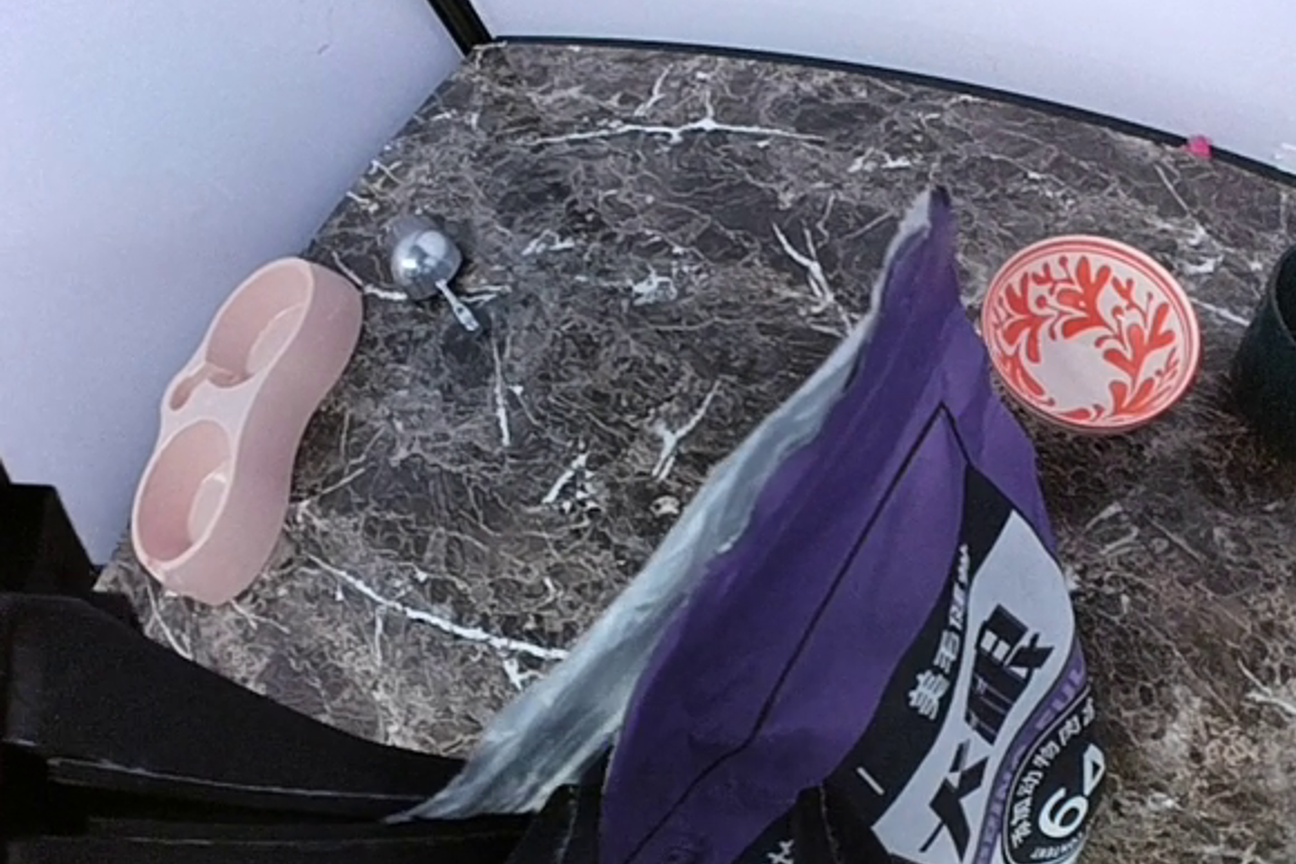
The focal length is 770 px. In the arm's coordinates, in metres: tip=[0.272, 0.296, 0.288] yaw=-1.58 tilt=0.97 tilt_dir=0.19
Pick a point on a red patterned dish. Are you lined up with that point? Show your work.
Red patterned dish: at (1089, 327)
Spot straight below the gripper: (864, 807)
Offset right in the image ≈ 0.151 m
Offset up in the image ≈ 0.233 m
Image right, in the arm's axes = (cos(yaw), sin(yaw)) = (cos(-1.58), sin(-1.58)) = (-0.009, -1.000)
Image up, in the arm's axes = (-sin(yaw), cos(yaw)) = (1.000, -0.009)
Move = offset right × image right + offset up × image up = 0.151 × (-0.009, -1.000) + 0.233 × (1.000, -0.009) = (0.232, -0.153) m
Goal = tip + move = (0.272, 0.296) + (0.232, -0.153) = (0.504, 0.143) m
Length of the move = √(0.232² + (-0.153)²) = 0.278 m
Lined up (within 0.02 m)? 0.278 ≥ 0.02, so no
